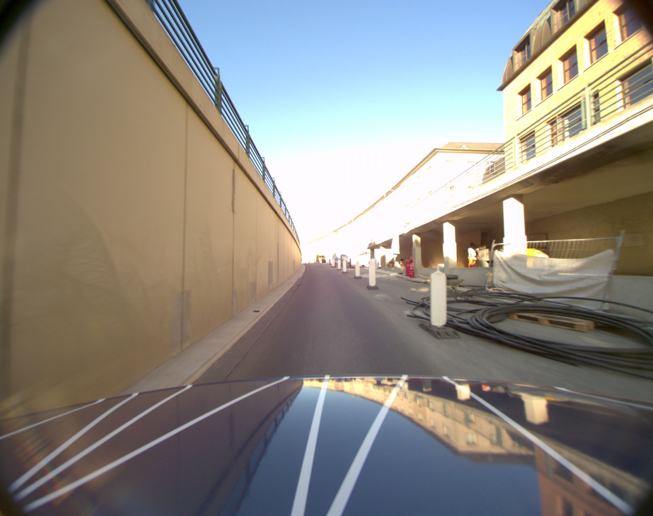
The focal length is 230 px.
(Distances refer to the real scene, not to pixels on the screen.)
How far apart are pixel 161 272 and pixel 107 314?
88 centimetres

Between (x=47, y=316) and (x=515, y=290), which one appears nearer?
(x=47, y=316)

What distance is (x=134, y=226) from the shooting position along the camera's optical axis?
108 inches

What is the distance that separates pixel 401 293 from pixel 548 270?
4.72 metres

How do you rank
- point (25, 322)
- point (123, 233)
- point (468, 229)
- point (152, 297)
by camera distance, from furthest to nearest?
1. point (468, 229)
2. point (152, 297)
3. point (123, 233)
4. point (25, 322)

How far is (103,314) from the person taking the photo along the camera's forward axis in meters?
2.37

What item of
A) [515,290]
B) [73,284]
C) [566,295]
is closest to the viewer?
[73,284]

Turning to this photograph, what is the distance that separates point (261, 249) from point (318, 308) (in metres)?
3.00

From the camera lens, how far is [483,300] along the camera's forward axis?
7.81 meters

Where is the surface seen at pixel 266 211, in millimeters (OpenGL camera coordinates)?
(-2459, 1980, -9255)

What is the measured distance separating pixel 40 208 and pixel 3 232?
0.31m

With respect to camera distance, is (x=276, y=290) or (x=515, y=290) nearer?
(x=515, y=290)

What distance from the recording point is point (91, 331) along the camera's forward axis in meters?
2.25

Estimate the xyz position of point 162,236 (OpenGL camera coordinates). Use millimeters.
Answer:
(-2324, 334, -3227)

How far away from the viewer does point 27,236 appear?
5.79 feet

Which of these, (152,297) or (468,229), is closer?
(152,297)

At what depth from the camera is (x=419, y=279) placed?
14813mm

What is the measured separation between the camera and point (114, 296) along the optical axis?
2.49 m

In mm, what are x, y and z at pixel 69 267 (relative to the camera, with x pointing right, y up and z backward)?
(-2320, -62, -2061)

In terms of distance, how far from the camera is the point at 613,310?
5.05 m

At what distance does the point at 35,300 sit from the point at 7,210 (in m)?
0.70

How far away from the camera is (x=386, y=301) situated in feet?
27.5

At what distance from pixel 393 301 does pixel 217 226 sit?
6.22 meters
